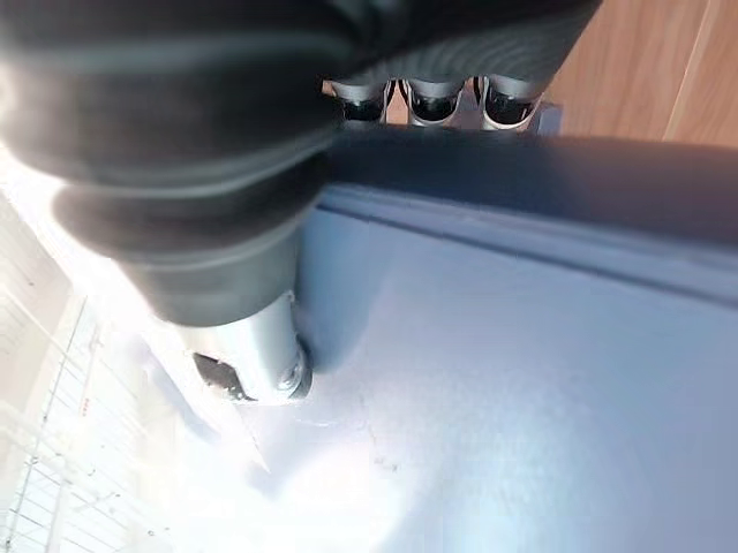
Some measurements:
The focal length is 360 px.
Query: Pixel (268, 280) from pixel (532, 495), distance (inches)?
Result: 2.7
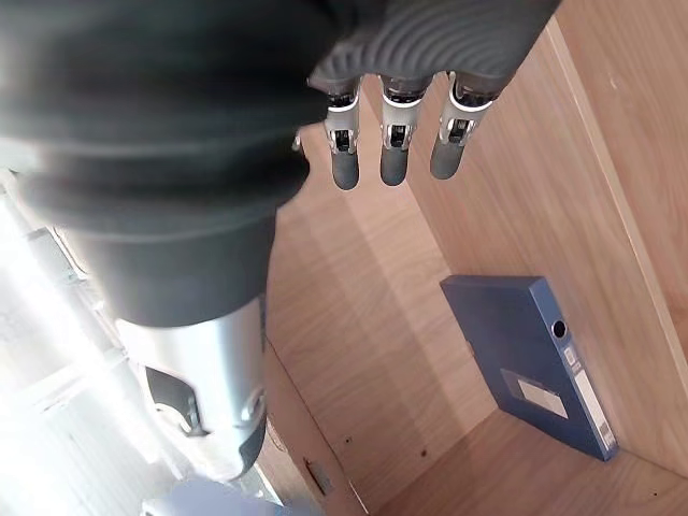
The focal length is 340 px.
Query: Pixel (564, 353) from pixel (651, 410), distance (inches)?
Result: 3.2
